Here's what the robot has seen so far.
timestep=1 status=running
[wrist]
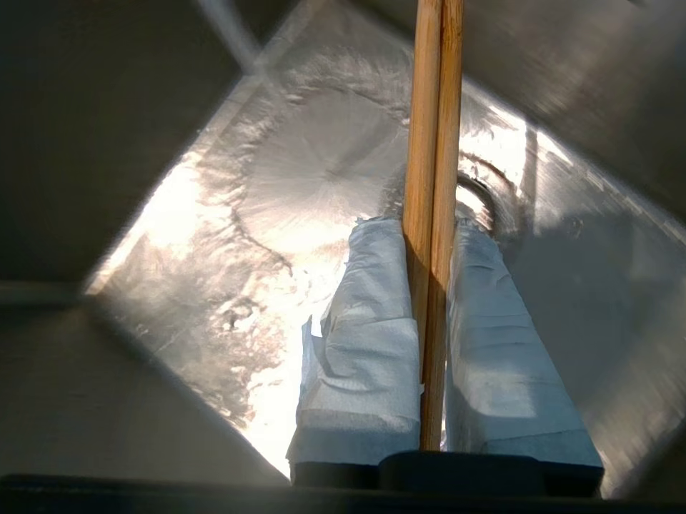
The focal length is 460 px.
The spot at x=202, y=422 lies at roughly 16.1 inches from the camera.
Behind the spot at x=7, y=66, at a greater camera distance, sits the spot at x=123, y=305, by 6.4 inches.
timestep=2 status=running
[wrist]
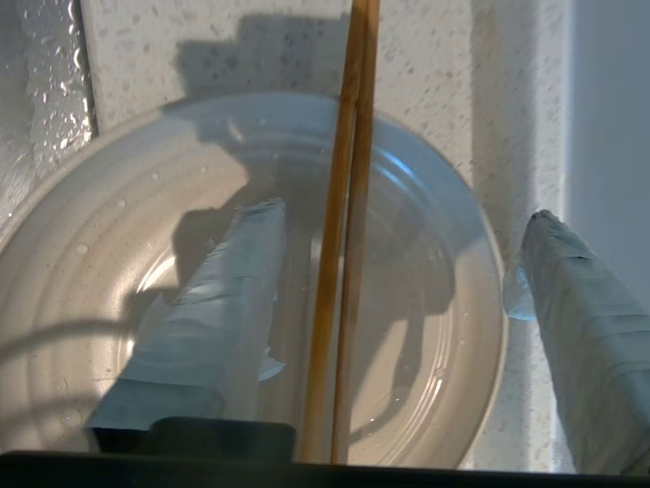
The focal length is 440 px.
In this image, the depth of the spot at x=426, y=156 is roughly 7.3 inches.
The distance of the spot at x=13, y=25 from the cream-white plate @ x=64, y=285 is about 3.7 inches.
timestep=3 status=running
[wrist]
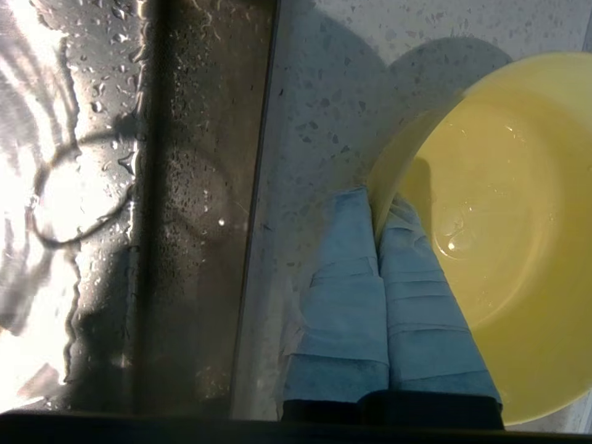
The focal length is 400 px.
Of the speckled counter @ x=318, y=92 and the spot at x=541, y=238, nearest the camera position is the speckled counter @ x=318, y=92.
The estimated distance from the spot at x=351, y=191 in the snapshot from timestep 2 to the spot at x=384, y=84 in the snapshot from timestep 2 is 2.1 inches.
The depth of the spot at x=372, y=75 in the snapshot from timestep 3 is 5.7 inches.
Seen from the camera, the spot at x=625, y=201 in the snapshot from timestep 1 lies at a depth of 14.2 inches.
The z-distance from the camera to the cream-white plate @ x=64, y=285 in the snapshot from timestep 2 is 6.0 inches.
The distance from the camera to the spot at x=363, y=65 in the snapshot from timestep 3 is 5.6 inches.
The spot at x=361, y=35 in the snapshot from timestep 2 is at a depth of 6.9 inches.
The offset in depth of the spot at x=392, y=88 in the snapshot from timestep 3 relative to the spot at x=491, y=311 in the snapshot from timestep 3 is -1.5 inches.
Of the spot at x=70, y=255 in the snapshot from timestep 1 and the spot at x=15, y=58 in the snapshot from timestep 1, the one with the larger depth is the spot at x=70, y=255 in the snapshot from timestep 1.
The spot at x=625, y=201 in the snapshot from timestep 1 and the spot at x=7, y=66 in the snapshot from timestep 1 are 17.4 inches apart.
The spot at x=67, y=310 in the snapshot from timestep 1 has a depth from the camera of 17.0 inches.
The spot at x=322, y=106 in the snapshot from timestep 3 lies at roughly 5.5 inches from the camera.
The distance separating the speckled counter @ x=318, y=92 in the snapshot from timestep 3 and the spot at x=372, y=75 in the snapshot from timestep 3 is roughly 0.9 inches.
